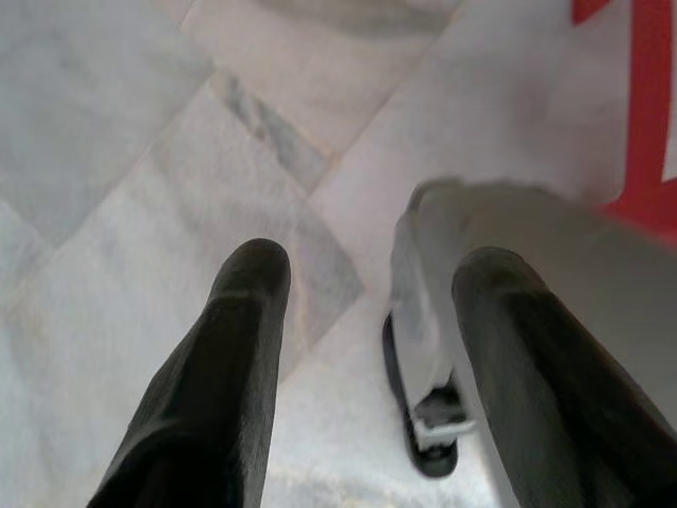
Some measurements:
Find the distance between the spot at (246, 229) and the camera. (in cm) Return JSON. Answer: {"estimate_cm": 55.5}
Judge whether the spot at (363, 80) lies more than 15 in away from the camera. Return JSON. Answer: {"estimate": true}
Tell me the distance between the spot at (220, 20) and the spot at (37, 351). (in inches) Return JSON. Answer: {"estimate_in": 19.6}
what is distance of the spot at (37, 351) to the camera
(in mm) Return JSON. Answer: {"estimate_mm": 572}
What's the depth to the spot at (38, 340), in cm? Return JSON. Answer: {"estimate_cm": 57.2}
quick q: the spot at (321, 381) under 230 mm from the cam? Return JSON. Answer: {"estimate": false}
